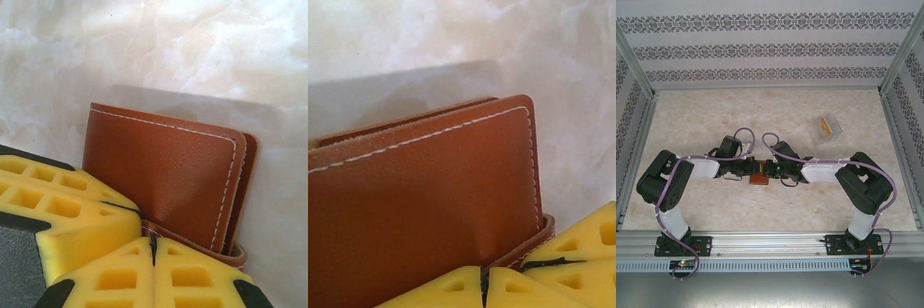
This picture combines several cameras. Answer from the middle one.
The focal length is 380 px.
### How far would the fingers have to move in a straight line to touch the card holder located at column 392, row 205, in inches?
1.3 inches

